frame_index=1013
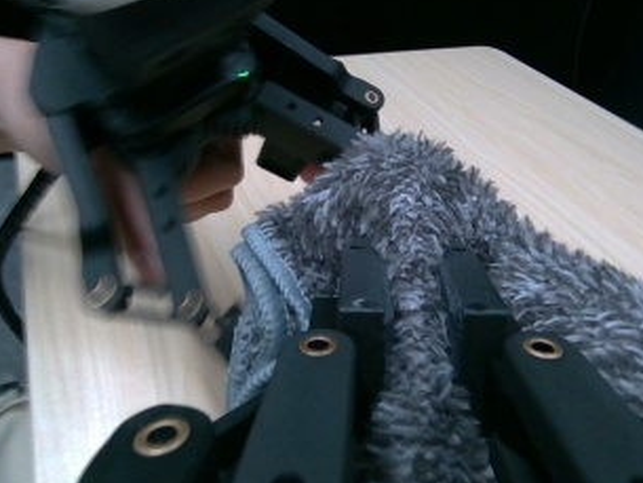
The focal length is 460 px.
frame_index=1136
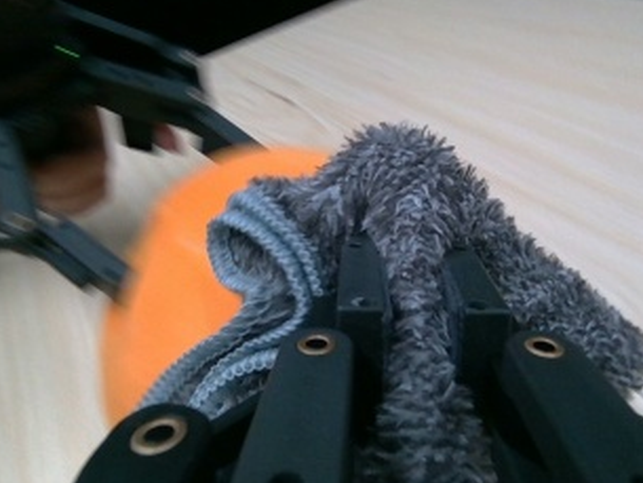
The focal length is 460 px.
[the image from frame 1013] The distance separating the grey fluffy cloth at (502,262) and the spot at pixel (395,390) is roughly four centimetres.
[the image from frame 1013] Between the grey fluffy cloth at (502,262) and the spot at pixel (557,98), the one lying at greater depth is the spot at pixel (557,98).
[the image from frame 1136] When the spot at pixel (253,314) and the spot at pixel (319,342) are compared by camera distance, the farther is the spot at pixel (253,314).
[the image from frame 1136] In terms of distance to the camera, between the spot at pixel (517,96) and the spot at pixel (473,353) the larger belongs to the spot at pixel (517,96).
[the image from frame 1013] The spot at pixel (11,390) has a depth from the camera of thirty-one centimetres.
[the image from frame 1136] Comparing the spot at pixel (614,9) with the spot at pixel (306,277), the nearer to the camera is the spot at pixel (306,277).
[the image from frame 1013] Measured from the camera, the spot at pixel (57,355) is twenty-four centimetres away.
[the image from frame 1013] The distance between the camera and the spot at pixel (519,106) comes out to fifty-one centimetres.
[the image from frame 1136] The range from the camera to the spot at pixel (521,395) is six centimetres.
